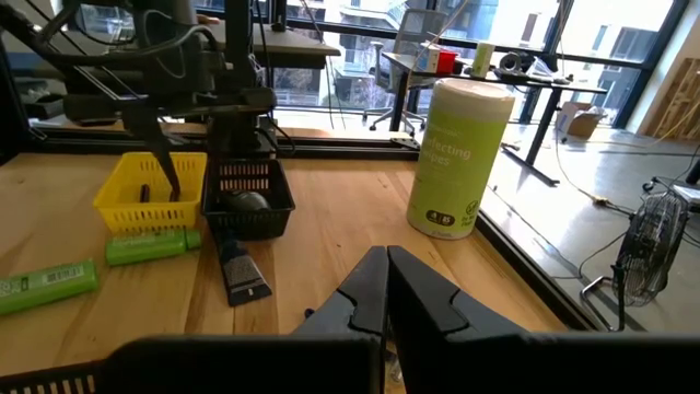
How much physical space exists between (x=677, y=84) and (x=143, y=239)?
5.605 metres

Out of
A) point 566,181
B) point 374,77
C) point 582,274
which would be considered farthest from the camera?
point 374,77

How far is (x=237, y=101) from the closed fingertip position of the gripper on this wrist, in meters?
0.320

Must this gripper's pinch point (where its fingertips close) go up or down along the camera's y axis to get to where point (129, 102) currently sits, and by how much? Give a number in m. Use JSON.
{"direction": "up", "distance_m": 0.103}

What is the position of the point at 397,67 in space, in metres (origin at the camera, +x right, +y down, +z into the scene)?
(0.290, -0.921, 2.511)

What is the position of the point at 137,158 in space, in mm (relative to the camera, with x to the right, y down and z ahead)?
(-320, -57, 511)

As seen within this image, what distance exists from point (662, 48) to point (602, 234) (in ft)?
11.076

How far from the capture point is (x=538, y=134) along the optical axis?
306.3 centimetres

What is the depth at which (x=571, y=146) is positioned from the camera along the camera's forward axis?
386.4 cm

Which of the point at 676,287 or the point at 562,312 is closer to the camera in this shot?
the point at 562,312

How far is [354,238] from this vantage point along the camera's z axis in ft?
1.641

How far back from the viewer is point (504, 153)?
3436 mm

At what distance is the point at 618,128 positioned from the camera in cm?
468.0

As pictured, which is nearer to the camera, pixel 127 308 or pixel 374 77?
pixel 127 308

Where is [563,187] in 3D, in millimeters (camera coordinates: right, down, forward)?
(1697, -76, 2883)

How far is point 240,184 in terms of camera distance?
0.559m

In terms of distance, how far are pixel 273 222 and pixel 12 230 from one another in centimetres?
31.0

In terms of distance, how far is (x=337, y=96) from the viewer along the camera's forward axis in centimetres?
357.9

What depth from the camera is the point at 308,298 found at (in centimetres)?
39.0

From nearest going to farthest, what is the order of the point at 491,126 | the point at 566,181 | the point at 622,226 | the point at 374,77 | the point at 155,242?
the point at 155,242 → the point at 491,126 → the point at 622,226 → the point at 566,181 → the point at 374,77

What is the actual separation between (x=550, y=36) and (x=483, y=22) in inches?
30.51

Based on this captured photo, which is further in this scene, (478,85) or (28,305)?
(478,85)

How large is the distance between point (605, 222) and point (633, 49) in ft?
9.629

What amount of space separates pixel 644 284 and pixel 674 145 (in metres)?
3.959

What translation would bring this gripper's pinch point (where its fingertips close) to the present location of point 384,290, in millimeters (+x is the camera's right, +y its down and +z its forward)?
(-5, 1, -35)

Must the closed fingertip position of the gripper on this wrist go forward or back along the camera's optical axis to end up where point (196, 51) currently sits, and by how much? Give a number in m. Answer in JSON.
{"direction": "forward", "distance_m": 0.212}

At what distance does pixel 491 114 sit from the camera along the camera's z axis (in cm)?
43.0
